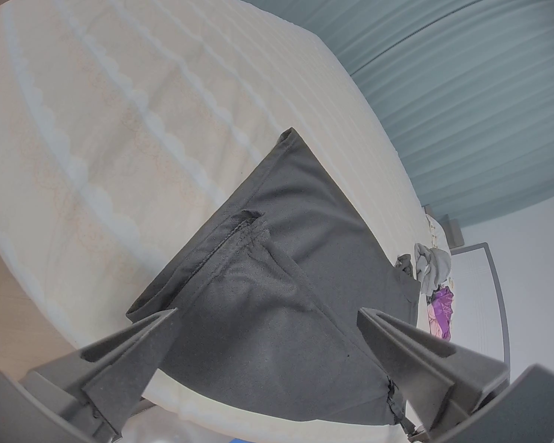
Depth comparison between the spot at pixel (110, 295) and the spot at pixel (303, 330): which is farther?
That would be the spot at pixel (303, 330).
How far from the camera would you say the spot at pixel (211, 131) is, in cm?
The spot at pixel (211, 131) sits about 17.9 centimetres away.
How far away from the viewer does the spot at pixel (230, 113) sit, in cm?
I'd say 20.2 centimetres.
What depth does the camera see the spot at pixel (361, 106) at, in cm?
79.9 centimetres.
